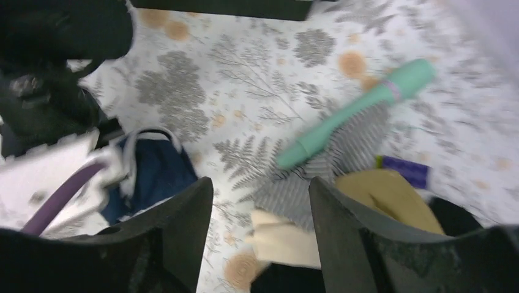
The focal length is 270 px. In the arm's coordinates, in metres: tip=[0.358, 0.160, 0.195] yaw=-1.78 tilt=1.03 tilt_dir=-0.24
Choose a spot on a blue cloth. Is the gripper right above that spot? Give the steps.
Blue cloth: pixel (164, 170)
Spot straight below the gripper: (255, 187)
Offset right in the image ≈ -0.111 m
Offset up in the image ≈ 0.020 m
Image right, in the arm's axes = (cos(yaw), sin(yaw)) = (cos(-1.78), sin(-1.78)) = (-0.208, -0.978)
Image up, in the arm's axes = (-sin(yaw), cos(yaw)) = (0.978, -0.208)
Move = offset right × image right + offset up × image up = -0.111 × (-0.208, -0.978) + 0.020 × (0.978, -0.208) = (0.043, 0.104) m
Target = tip + move = (0.358, 0.160) + (0.043, 0.104) = (0.401, 0.264) m
Distance to move = √(0.043² + 0.104²) = 0.113 m
Lined up (within 0.02 m)? 0.113 ≥ 0.02, so no
